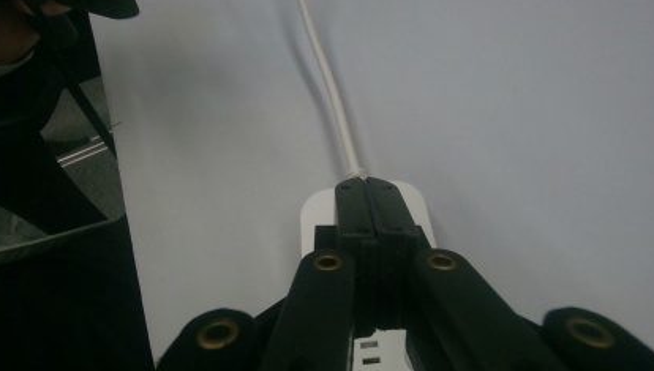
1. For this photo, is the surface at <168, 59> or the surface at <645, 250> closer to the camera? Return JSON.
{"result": "surface at <645, 250>"}
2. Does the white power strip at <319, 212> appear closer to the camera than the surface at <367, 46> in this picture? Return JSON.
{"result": true}
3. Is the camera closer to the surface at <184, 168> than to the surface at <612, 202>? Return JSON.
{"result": false}
